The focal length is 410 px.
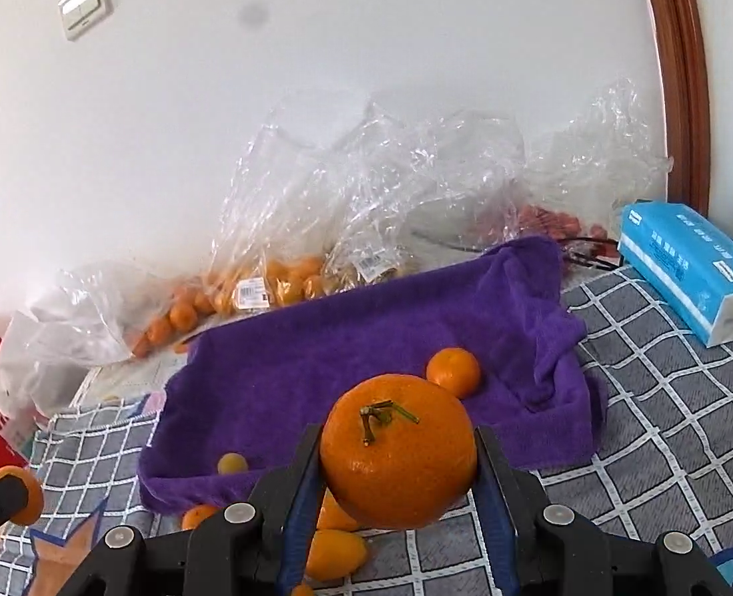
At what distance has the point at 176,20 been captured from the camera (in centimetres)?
41.1

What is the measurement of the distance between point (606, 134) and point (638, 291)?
21.0 cm

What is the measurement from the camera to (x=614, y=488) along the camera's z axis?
0.624ft

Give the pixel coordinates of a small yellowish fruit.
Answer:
[232, 463]

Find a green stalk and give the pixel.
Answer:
[371, 411]

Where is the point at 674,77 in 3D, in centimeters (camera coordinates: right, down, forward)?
(42.0, -32.6, 39.5)

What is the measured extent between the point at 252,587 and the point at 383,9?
54.5 cm

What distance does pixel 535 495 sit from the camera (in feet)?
0.248

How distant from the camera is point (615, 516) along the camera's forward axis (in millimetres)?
178

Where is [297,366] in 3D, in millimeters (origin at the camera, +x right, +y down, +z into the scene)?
(-66, 64, 387)

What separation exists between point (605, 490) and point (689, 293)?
180 mm

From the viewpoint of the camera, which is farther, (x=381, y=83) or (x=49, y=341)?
(x=381, y=83)

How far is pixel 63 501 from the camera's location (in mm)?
309

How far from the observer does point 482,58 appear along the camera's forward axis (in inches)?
17.53

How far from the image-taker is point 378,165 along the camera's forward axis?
1.336 feet

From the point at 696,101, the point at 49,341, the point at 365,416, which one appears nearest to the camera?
the point at 365,416

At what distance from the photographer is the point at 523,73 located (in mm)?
451

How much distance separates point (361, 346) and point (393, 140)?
196mm

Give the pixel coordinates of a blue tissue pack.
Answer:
(699, 278)

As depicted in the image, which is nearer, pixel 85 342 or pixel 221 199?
pixel 85 342

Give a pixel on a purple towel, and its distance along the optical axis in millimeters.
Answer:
(365, 332), 398 millimeters
